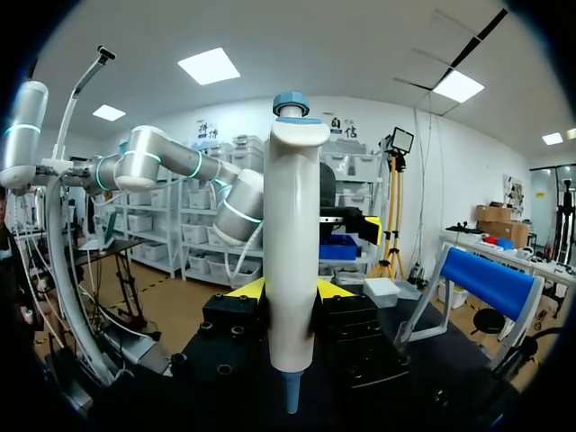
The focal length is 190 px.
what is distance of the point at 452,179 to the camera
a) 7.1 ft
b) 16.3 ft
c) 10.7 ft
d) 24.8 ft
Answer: a) 7.1 ft
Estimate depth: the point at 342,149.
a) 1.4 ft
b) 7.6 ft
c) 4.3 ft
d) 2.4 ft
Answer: b) 7.6 ft
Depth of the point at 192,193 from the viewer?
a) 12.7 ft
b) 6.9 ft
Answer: b) 6.9 ft
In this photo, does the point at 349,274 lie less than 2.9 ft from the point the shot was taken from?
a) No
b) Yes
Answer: a) No
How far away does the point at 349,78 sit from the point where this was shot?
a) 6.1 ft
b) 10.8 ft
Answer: a) 6.1 ft
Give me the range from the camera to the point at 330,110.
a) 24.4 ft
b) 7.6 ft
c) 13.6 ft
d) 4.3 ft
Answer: b) 7.6 ft
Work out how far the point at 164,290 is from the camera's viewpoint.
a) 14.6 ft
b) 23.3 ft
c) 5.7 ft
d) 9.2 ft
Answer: c) 5.7 ft
